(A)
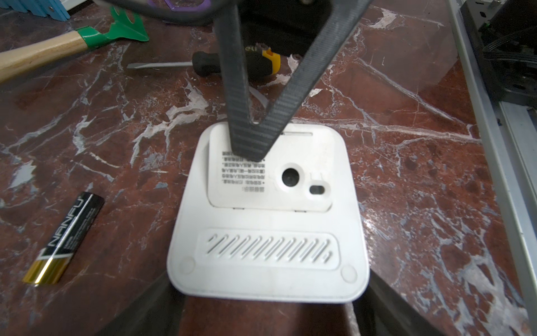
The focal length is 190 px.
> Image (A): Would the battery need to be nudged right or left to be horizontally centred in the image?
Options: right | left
right
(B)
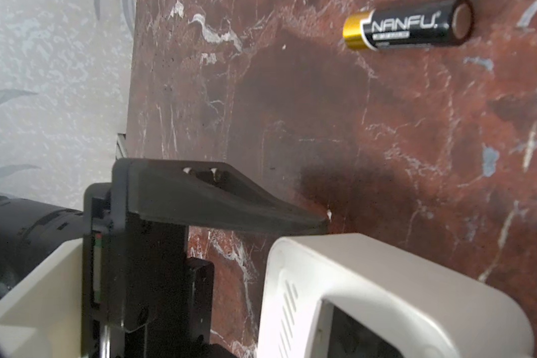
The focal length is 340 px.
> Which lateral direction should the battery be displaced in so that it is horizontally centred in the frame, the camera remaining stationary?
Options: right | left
left
